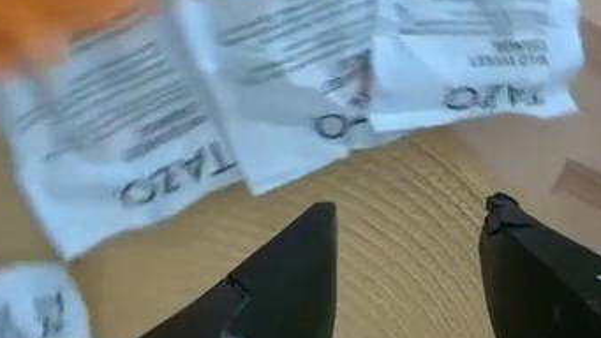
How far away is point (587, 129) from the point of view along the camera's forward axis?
0.19 m

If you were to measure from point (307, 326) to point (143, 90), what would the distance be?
0.350ft

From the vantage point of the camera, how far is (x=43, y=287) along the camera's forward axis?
0.19 metres

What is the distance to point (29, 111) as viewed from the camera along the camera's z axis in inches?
6.50

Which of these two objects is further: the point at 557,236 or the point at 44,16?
the point at 44,16

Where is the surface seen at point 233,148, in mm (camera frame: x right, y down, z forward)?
(-19, -6, 171)

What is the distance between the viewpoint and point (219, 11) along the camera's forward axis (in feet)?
0.51

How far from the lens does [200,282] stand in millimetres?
199

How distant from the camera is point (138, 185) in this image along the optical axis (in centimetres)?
17.7

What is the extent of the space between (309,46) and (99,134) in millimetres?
64

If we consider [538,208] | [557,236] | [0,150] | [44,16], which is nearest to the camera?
[557,236]

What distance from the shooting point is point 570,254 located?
0.260 ft

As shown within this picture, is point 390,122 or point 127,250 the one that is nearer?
point 390,122

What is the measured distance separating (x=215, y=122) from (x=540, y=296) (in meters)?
0.11

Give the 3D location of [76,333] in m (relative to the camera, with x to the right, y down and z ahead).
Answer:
(-0.071, 0.052, 0.196)

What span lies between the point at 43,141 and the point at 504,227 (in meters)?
0.13

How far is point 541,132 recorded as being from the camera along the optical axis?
7.43 inches

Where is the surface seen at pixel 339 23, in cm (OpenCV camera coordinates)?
(1.1, -4.1, 15.9)

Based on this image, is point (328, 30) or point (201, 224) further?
point (201, 224)

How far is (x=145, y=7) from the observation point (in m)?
0.15

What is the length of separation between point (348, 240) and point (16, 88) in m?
0.11

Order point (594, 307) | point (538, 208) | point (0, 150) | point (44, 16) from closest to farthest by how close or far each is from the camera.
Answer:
point (594, 307)
point (44, 16)
point (0, 150)
point (538, 208)
